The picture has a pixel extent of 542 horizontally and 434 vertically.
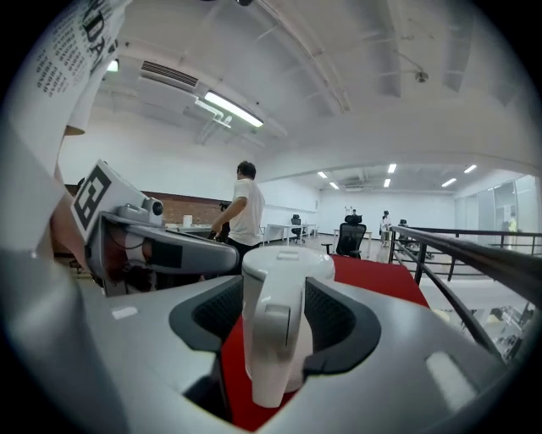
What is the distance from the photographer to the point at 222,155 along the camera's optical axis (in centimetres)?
297.9

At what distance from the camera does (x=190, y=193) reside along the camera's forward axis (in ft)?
8.357

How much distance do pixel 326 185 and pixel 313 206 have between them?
123.5cm

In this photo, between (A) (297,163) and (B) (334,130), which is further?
(A) (297,163)

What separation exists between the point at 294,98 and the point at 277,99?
0.319m

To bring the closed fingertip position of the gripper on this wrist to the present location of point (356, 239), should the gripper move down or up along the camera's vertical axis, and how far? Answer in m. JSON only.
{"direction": "down", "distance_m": 0.303}

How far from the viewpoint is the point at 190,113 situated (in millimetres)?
1853

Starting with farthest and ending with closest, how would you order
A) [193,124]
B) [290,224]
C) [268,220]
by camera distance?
[290,224] > [268,220] > [193,124]

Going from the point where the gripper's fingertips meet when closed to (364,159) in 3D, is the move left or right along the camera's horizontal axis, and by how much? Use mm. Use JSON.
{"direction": "right", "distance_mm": 1600}

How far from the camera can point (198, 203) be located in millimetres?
2739

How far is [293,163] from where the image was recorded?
9.311 feet

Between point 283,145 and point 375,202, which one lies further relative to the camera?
point 375,202

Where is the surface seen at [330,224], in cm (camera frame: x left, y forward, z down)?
(-258.9, 545.7, 37.3)

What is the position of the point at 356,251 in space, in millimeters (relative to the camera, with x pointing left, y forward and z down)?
(-1150, 1559, 492)

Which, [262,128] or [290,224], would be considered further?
[290,224]

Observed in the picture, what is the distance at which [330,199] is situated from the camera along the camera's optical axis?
17.959 feet

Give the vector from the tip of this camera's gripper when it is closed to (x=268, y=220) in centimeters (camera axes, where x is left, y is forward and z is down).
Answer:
(17.5, 427.4, 11.6)

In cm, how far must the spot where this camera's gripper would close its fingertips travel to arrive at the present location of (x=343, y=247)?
212.4

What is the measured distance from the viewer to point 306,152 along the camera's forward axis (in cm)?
260.7

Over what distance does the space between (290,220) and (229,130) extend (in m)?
3.928

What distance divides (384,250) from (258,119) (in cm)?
503.9

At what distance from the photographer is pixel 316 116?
229.2 centimetres

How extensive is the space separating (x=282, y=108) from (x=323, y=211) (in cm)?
455.2

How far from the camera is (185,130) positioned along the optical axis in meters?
2.235

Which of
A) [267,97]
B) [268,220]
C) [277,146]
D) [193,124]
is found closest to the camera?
[267,97]

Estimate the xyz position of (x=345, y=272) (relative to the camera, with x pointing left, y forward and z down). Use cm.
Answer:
(-42.5, 66.1, 33.5)

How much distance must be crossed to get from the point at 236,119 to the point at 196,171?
1.451 m
